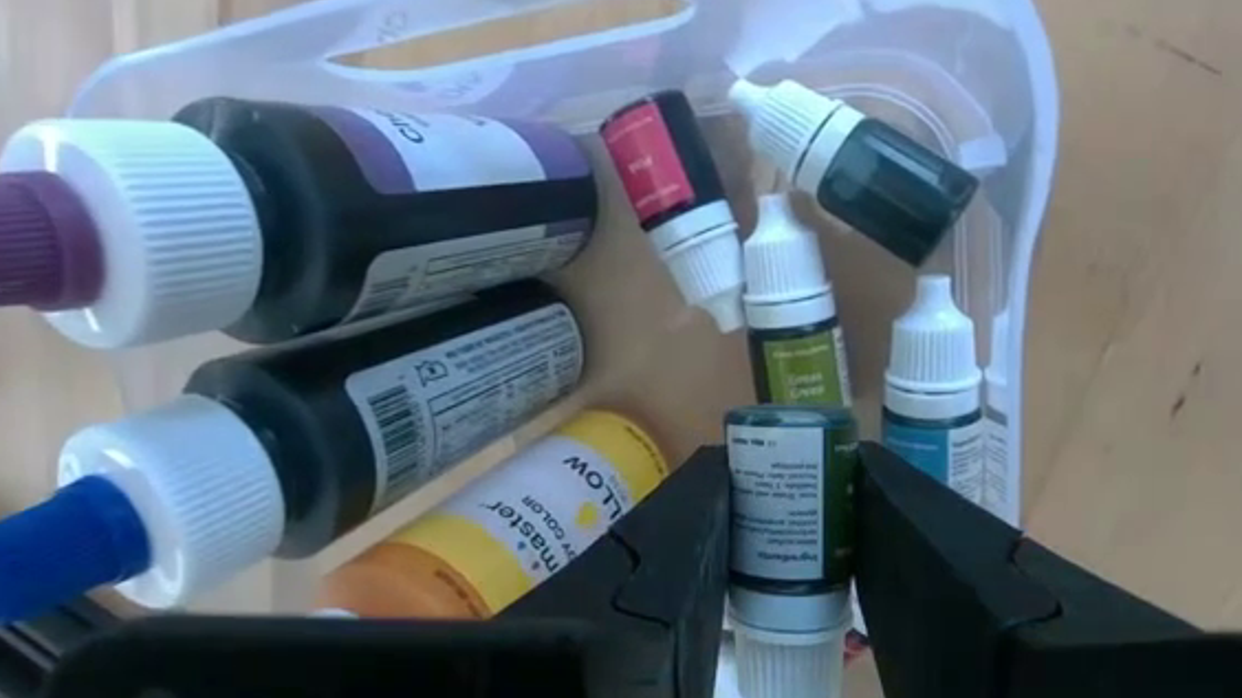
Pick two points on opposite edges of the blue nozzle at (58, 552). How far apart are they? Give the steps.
Physical size ≈ 1.2 cm
Endpoints: (39, 505), (75, 595)
Size in pixels = √((75 - 39)² + (595 - 505)²) = 97 px
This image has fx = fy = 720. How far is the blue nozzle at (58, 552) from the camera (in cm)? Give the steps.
Depth = focal length × physical size / size in pixels = 720 × 1.2 / 97 = 8.9 cm
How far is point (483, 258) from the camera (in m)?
0.129
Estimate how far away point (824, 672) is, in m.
0.098
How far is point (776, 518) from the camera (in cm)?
9.4
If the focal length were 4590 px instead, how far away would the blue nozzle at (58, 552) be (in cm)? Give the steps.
Depth = focal length × physical size / size in pixels = 4590 × 1.2 / 97 = 56.8 cm
